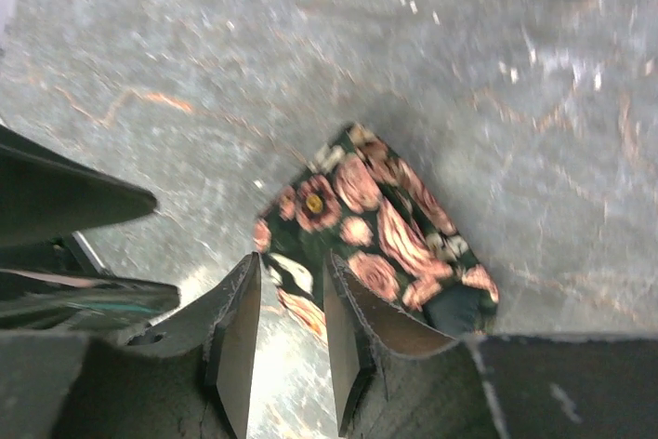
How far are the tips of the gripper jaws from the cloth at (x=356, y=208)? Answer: about 3.5 cm
